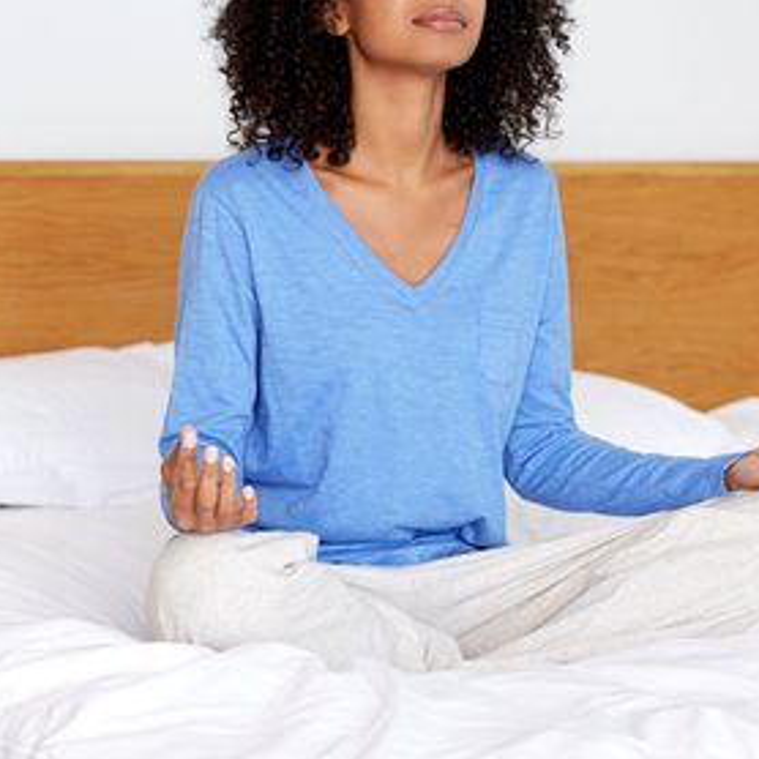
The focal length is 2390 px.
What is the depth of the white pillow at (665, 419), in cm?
296.7
